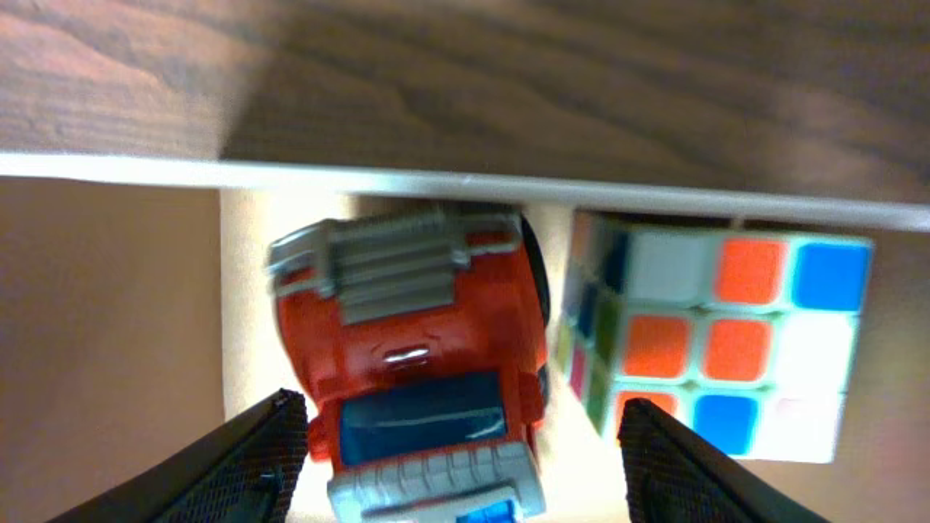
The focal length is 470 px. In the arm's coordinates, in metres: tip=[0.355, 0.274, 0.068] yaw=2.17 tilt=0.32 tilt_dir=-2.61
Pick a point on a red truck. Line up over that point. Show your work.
Red truck: pixel (414, 349)
Spot straight below the gripper: (459, 432)
Gap right in the picture ≈ -0.010 m
Gap up in the picture ≈ 0.016 m
Picture right, in the arm's axes = (cos(yaw), sin(yaw)) = (cos(2.17), sin(2.17)) = (-0.564, 0.826)
Picture up, in the arm's axes = (-sin(yaw), cos(yaw)) = (-0.826, -0.564)
Move = gap right · picture right + gap up · picture up = -0.010 · (-0.564, 0.826) + 0.016 · (-0.826, -0.564) = (-0.008, -0.017) m
Target = tip + move = (0.355, 0.274) + (-0.008, -0.017) = (0.347, 0.257) m
Distance to move = √((-0.008)² + (-0.017)²) = 0.019 m
Lined up before moving (within 0.02 m)? 0.019 < 0.02, so yes
